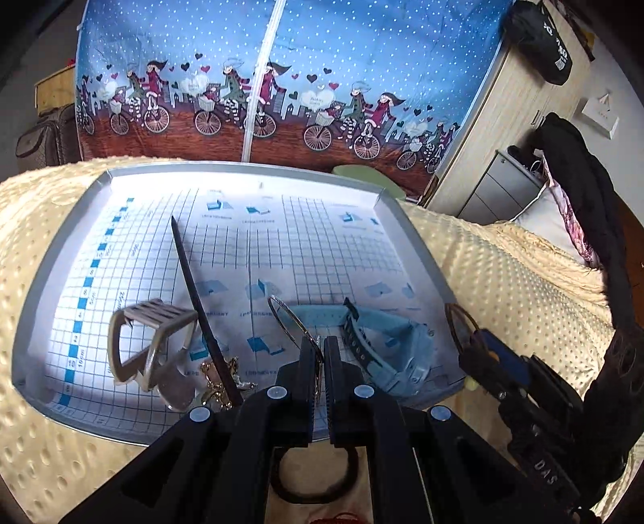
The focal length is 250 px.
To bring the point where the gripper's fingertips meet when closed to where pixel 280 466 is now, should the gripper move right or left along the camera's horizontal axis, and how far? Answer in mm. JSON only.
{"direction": "left", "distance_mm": 22}

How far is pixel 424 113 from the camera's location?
25.96 inches

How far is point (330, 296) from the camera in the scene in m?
0.204

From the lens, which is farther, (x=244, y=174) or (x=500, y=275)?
(x=500, y=275)

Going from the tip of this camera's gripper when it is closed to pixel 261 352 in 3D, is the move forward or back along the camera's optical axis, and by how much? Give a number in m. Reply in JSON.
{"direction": "forward", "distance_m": 0.029}

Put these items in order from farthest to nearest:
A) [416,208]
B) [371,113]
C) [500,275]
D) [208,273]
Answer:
[371,113] → [416,208] → [500,275] → [208,273]

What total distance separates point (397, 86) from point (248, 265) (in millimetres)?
770

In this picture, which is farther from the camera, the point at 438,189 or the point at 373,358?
the point at 438,189

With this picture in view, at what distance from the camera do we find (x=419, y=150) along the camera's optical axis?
2.638ft

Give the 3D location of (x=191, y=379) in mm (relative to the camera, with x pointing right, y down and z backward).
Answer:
(-79, 61, -132)

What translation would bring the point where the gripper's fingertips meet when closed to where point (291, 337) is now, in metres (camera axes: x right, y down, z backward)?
(-0.019, 0.005, -0.042)

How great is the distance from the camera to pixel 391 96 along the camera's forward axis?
23.73 inches

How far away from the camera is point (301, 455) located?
0.124 meters

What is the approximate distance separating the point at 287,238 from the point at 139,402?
186mm

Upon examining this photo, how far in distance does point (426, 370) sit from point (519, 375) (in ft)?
0.232

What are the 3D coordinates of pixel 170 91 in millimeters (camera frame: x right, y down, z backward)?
(-461, -589, -495)

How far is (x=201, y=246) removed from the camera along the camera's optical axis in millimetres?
196

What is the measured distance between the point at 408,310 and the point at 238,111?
29.37 inches

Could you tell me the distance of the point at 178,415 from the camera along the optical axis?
0.115 metres

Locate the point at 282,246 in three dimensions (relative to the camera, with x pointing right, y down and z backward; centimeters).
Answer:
(-3.2, -3.2, -22.4)

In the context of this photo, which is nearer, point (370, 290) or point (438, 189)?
point (370, 290)

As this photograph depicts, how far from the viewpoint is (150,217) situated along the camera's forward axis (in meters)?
0.196

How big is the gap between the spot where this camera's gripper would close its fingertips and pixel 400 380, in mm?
59

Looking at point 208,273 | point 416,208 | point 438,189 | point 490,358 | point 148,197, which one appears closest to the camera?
point 490,358

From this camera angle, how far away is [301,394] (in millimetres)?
77

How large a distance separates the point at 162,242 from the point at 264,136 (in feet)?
2.208

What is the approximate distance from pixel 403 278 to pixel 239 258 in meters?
0.162
